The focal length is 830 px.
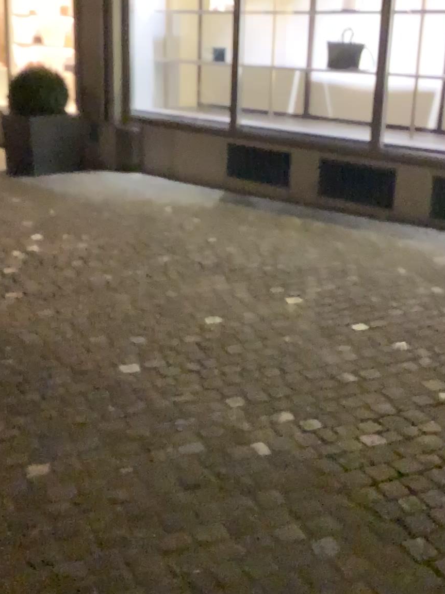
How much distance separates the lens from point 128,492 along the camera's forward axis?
263cm

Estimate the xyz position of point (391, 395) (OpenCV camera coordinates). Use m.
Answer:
(0.67, 0.39, 3.29)

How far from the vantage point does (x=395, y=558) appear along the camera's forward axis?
2.30 m

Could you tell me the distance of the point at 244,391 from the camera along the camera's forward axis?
11.0ft

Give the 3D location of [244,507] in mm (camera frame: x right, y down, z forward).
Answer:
(67, 636, 2542)

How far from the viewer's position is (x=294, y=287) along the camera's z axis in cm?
456

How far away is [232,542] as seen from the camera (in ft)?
7.77

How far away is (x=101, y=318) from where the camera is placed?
415cm

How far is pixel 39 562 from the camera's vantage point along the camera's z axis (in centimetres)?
228

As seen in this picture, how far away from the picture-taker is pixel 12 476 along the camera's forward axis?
2.71m

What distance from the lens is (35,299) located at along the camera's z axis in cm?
443

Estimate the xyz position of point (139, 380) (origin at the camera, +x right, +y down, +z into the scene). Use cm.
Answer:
(-34, 34, 345)
